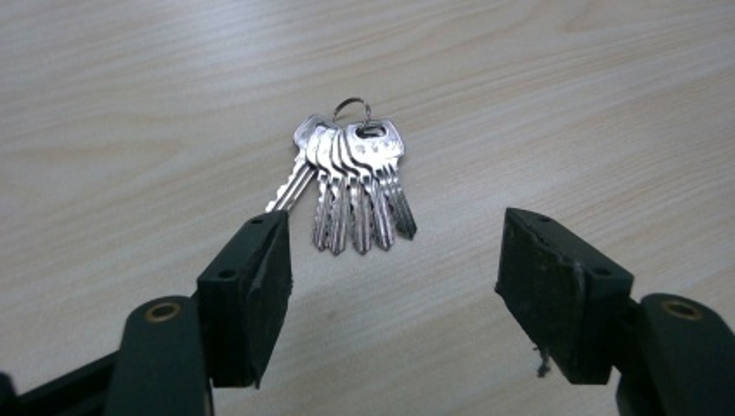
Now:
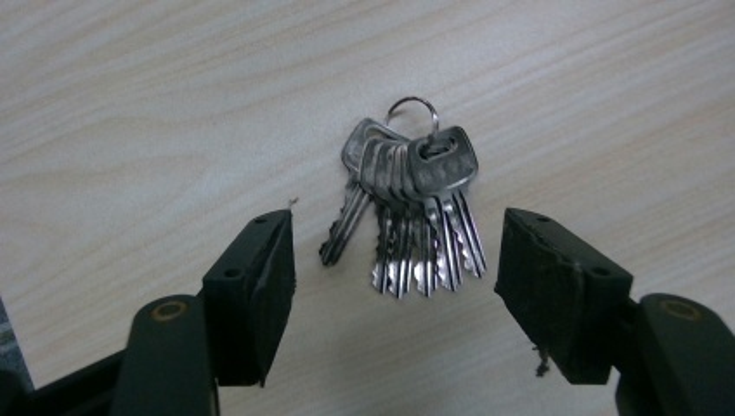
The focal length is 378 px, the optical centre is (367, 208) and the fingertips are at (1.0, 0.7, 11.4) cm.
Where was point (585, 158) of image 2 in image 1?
[494, 151]
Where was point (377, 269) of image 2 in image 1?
[318, 230]
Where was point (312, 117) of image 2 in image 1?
[272, 113]
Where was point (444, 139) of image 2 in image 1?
[377, 127]
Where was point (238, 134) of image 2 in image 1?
[210, 126]
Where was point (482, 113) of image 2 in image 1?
[409, 119]
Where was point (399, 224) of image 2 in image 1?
[339, 191]
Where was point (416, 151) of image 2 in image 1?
[353, 132]
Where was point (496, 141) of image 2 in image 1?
[421, 138]
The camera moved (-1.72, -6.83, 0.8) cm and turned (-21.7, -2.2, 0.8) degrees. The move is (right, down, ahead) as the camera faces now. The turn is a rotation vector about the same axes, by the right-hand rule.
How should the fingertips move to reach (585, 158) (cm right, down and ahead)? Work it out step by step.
Same point in image 1: (494, 151)
Lens distortion: small
Corrected for the turn = (494, 151) rotated by (21.7, 2.2, -0.8) degrees = (529, -17)
Shift in y = -17 - 158 = -175 px
Pixels from centre = -17 - 208 = -225 px
Depth = (focal length * move down - pixels from centre * move ahead) / shift = (378 * (-6.83) - (-225) * 0.8) / (-175) = (-2581.74 - (-180)) / (-175) = -2401.74 / (-175) = 13.7 cm
Right of the camera = (x - centre x) * depth / focal length = (585 - 367) * 13.7 / 378 = 7.9 cm
Down from the camera = (y - centre y) * depth / focal length = (158 - 208) * 13.7 / 378 = -1.8 cm
Offset = (right, down, depth) - fingertips = (7.9, -1.8, 13.7) - (1.0, 0.7, 11.4) = (6.9, -2.5, 2.3) cm
Would closing now pinch that exact spot? no
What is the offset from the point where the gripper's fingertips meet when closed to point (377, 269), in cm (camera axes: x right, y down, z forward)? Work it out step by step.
Same point in image 1: (318, 230)
Lens distortion: small
Corrected for the turn = (318, 230) rotated by (21.7, 2.2, -0.8) degrees = (330, 83)
Shift in y = 83 - 269 = -186 px
Pixels from centre = 83 - 208 = -125 px
Depth = (focal length * move down - pixels from centre * move ahead) / shift = (378 * (-6.83) - (-125) * 0.8) / (-186) = (-2581.74 - (-100)) / (-186) = -2481.74 / (-186) = 13.3 cm
Right of the camera = (x - centre x) * depth / focal length = (377 - 367) * 13.3 / 378 = 0.4 cm
Down from the camera = (y - centre y) * depth / focal length = (269 - 208) * 13.3 / 378 = 2.1 cm
Offset = (right, down, depth) - fingertips = (0.4, 2.1, 13.3) - (1.0, 0.7, 11.4) = (-0.6, 1.4, 1.9) cm
Would closing now pinch that exact spot? no
